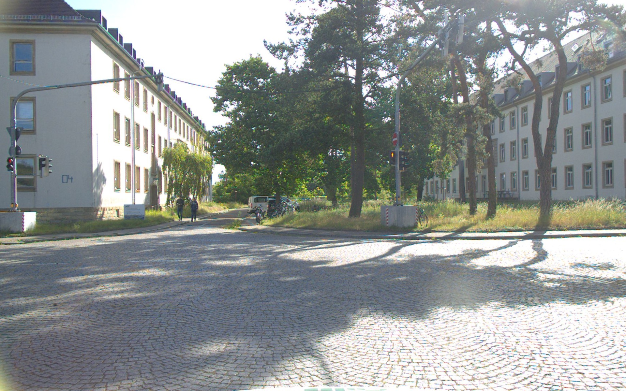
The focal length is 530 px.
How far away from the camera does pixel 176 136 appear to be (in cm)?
6303

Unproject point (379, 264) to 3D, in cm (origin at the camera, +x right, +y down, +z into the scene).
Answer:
(142, 159, 1219)

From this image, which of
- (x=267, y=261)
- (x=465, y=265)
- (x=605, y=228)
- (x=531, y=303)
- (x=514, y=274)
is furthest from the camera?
(x=605, y=228)

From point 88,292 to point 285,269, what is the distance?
4041mm

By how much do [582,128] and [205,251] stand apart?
4384 centimetres

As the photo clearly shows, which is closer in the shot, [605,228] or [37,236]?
[605,228]

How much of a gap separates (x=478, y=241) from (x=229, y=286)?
36.8 feet

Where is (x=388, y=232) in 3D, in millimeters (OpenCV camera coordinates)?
(3033, 1657, 22769)

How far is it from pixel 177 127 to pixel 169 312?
194 feet

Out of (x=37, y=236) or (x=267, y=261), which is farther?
(x=37, y=236)

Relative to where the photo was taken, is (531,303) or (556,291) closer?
(531,303)

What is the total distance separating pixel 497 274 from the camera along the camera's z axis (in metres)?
10.6

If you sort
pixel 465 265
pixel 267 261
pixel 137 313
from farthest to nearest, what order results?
1. pixel 267 261
2. pixel 465 265
3. pixel 137 313

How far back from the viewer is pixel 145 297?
8246 mm

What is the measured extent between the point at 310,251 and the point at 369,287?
616cm

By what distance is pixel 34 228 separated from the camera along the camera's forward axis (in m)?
24.7

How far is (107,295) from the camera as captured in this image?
857 cm

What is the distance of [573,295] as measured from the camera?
8413mm

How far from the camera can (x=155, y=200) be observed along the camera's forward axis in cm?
5151

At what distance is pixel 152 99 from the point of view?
167ft

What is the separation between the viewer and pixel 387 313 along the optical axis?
7.08 metres

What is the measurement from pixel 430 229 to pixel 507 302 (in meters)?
15.0

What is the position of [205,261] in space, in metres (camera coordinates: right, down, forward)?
(-2.78, 1.63, 13.05)
